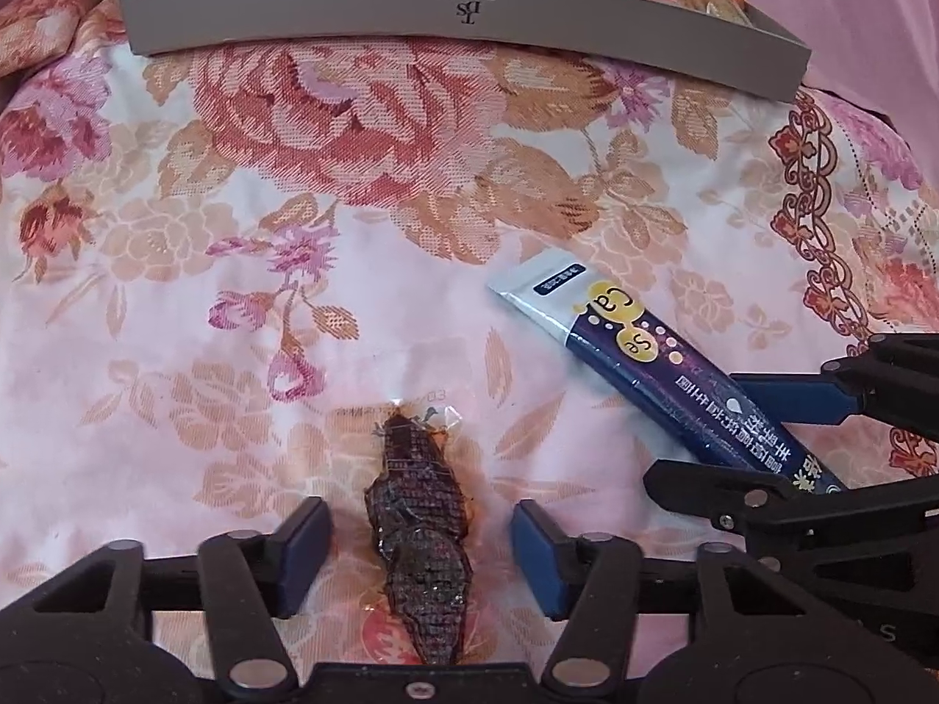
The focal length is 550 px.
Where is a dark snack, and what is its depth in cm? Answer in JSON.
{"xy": [416, 511], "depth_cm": 14.3}
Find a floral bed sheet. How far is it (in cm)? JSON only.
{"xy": [122, 292], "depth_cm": 20.0}
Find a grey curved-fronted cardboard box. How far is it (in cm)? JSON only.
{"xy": [298, 1], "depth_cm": 19.3}
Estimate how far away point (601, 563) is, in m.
0.09
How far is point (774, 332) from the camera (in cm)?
20.8
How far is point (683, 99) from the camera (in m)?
0.22
